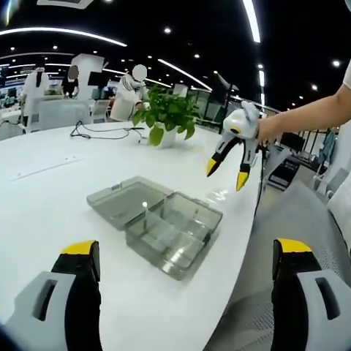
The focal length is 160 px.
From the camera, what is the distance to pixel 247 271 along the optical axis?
229mm

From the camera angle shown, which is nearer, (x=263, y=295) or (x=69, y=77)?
(x=263, y=295)

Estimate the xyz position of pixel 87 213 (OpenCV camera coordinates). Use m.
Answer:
(-0.182, 0.078, 0.277)

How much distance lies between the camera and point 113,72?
448.8cm

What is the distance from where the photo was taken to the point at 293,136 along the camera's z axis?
2.594m

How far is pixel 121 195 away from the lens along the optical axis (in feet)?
1.041

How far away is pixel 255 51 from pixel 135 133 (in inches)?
148.65

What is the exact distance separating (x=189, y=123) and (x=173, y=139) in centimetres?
13.6

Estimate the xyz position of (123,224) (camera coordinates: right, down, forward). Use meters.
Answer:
(-0.086, 0.081, 0.236)

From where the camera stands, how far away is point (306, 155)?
2.598m

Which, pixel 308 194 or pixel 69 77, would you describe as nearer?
pixel 308 194

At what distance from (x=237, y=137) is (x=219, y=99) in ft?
6.468

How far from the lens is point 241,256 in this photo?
9.91 inches

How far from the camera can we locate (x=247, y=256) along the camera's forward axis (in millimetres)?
267

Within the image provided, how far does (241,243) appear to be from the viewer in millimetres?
284

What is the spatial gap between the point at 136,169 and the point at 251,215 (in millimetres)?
381

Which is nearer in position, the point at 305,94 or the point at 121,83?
the point at 121,83

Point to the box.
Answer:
[174,230]
